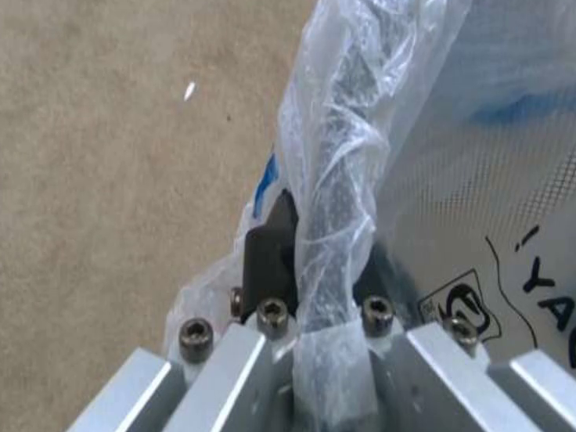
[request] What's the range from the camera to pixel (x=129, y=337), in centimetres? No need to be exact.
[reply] About 41 centimetres
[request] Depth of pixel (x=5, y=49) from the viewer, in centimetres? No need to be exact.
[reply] About 48 centimetres
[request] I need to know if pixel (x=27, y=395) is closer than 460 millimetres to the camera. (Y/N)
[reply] Y
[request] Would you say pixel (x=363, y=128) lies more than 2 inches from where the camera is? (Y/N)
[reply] Y
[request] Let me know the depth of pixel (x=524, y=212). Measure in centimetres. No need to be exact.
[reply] About 22 centimetres
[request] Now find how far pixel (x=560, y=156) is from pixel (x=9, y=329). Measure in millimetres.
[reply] About 471 millimetres
